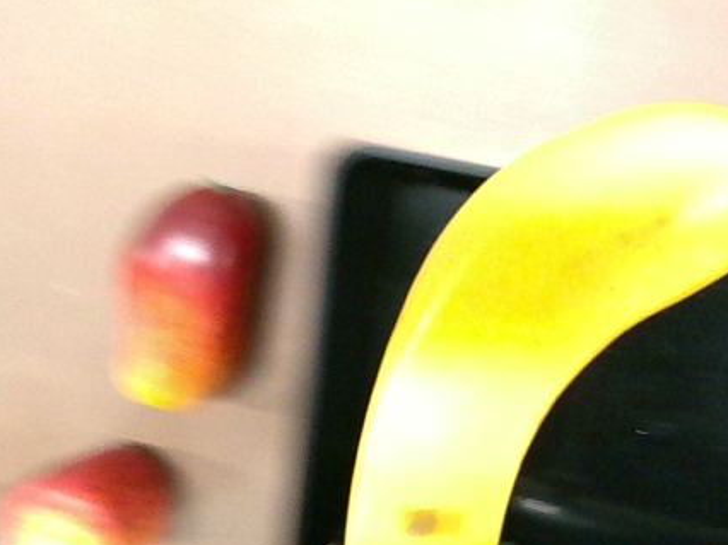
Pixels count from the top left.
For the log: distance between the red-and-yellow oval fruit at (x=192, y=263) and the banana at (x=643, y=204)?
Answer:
0.238 m
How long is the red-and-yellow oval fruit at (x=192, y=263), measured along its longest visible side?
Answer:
0.111 m
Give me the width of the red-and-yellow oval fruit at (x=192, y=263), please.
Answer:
0.062 m
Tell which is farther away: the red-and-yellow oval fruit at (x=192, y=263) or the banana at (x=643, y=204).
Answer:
the red-and-yellow oval fruit
